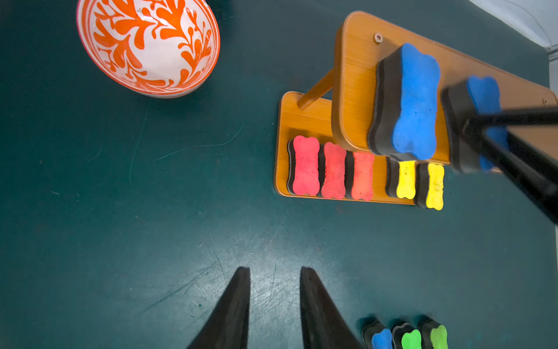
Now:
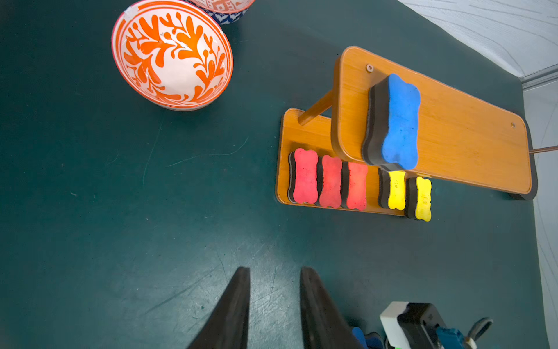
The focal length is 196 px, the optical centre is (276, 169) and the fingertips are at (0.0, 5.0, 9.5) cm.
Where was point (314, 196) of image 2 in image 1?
[316, 187]
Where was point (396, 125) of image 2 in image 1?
[410, 106]
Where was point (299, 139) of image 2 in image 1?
[299, 125]
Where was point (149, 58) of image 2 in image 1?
[127, 39]
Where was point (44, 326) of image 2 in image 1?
[36, 329]
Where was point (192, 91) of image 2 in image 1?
[177, 75]
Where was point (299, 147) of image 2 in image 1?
[299, 135]
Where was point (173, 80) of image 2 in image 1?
[155, 63]
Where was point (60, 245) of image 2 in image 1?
[45, 248]
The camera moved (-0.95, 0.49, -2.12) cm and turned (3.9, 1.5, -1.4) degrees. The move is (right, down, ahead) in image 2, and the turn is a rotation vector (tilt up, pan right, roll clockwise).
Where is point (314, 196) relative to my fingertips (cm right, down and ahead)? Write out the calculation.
In image 1: (316, 187)
Lens distortion: small
Without the rotation = (316, 187) rotated by (-3.9, -1.5, 1.4) degrees = (310, 201)
Disparity in y = 201 − 196 = 5 px, too small to triangulate
Estimated depth ≈ 26.8 cm
Right of the camera ≈ 5.3 cm
Down from the camera ≈ 3.5 cm
From the fingertips = (right, down, depth) − fingertips = (5.3, 3.5, 26.8) − (0.0, 5.0, 9.5) = (5.3, -1.5, 17.3) cm
Between the fingers? no
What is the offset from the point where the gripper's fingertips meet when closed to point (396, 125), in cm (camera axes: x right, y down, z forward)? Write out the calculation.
In image 1: (410, 106)
Lens distortion: small
Without the rotation = (410, 106) rotated by (-3.9, -1.5, 1.4) degrees = (402, 124)
Disparity in x = 402 − 396 = 6 px, too small to triangulate
Estimated depth ≈ 15.0 cm
Right of the camera ≈ 9.3 cm
Down from the camera ≈ -3.1 cm
From the fingertips = (right, down, depth) − fingertips = (9.3, -3.1, 15.0) − (0.0, 5.0, 9.5) = (9.3, -8.1, 5.5) cm
Between the fingers? no
